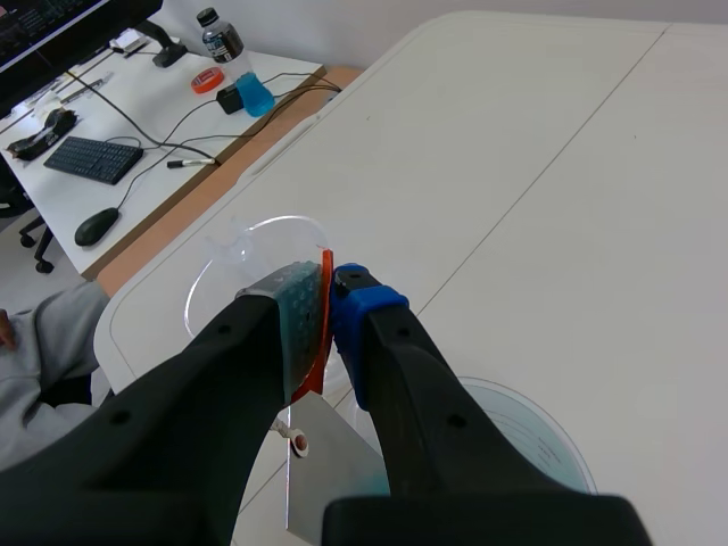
The picture puts the point at (321, 220) at a depth of 15.6 inches.
The picture puts the point at (341, 406) at a depth of 11.1 inches.
The picture puts the point at (262, 481) at a depth of 10.7 inches.
The picture puts the point at (469, 175) at a depth of 14.5 inches.
The picture puts the point at (577, 102) at a depth of 14.8 inches.
